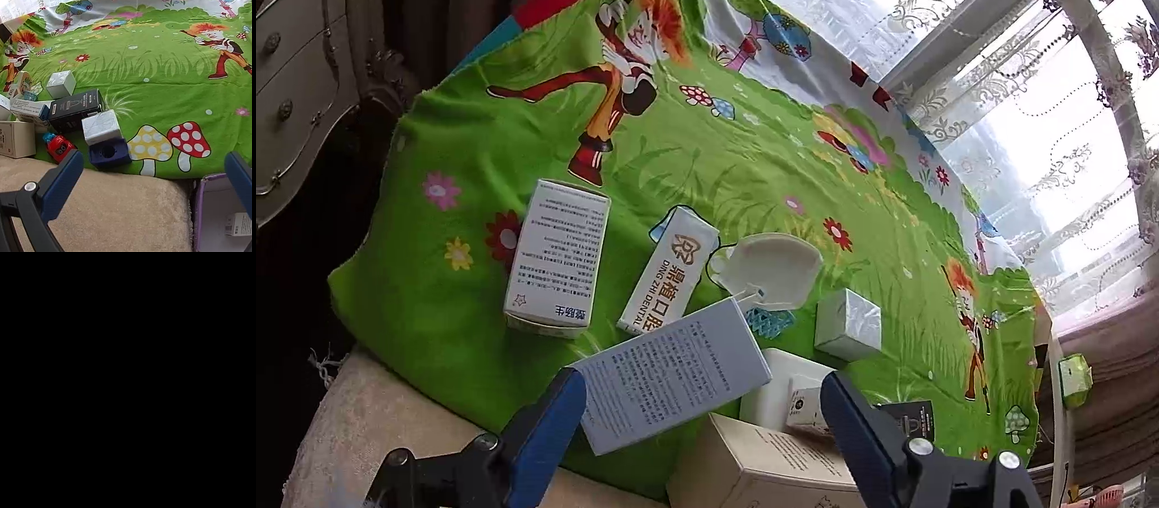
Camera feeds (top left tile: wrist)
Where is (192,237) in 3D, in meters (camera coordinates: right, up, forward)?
(0.067, -0.130, 0.154)

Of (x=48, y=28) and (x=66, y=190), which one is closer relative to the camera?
(x=66, y=190)

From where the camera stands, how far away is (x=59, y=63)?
39.2 centimetres

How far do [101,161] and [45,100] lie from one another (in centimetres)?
19.8

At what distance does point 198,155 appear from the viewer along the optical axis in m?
0.203

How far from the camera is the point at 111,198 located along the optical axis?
6.22 inches

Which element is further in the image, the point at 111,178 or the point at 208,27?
the point at 208,27

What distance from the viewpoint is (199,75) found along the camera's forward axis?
0.278 m

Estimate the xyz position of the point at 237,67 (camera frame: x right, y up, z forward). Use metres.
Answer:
(0.220, 0.112, 0.272)

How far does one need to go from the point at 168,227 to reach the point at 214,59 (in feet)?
1.029

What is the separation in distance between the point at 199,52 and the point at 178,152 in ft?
0.771

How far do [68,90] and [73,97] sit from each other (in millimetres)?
61

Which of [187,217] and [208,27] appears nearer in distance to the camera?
[187,217]

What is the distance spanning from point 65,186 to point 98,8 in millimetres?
671

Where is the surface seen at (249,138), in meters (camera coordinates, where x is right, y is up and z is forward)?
(0.168, -0.023, 0.193)

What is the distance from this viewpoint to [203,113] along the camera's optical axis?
0.234 metres

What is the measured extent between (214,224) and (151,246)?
166 millimetres

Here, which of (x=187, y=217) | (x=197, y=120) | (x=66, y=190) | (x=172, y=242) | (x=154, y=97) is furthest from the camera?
(x=154, y=97)

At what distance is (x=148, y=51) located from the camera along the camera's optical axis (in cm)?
34.6

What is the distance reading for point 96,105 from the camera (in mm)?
230

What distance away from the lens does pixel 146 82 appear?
292 mm

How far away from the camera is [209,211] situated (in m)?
0.232

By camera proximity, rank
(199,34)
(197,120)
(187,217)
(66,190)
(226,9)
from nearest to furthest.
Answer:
(66,190) < (187,217) < (197,120) < (199,34) < (226,9)
